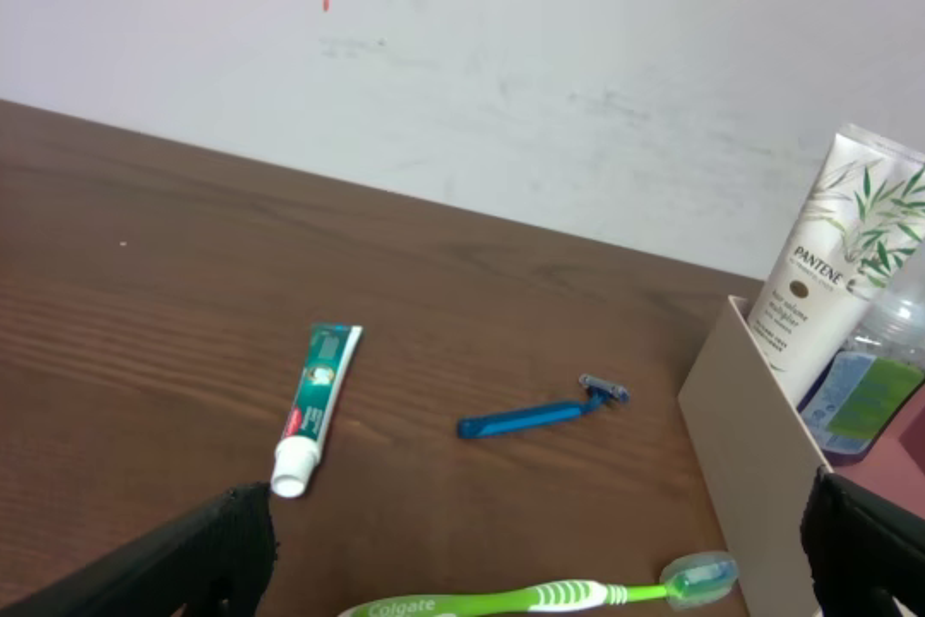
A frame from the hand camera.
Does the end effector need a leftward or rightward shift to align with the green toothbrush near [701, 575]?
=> right
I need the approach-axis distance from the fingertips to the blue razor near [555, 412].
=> around 0.221 meters
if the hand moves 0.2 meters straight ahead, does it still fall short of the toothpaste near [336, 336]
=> yes
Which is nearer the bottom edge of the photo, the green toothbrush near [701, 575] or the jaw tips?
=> the green toothbrush near [701, 575]
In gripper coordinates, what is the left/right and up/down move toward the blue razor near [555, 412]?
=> right by 0.018 meters and down by 0.143 meters
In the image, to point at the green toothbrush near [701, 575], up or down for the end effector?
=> down
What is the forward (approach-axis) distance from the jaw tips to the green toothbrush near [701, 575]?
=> around 0.113 meters
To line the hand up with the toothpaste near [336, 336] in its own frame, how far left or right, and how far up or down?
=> left by 0.122 meters and down by 0.099 meters
